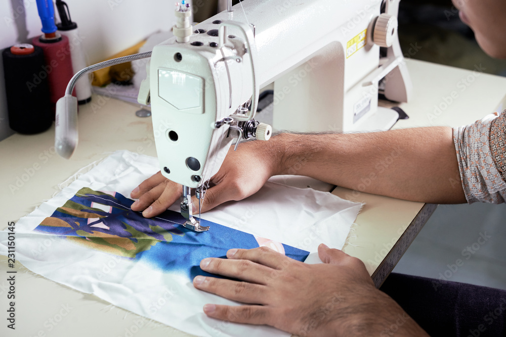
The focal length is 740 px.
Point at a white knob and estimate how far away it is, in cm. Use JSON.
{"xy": [385, 30], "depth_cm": 108.2}
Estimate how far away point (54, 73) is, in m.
1.138
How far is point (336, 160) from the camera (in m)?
1.028
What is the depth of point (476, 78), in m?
1.300
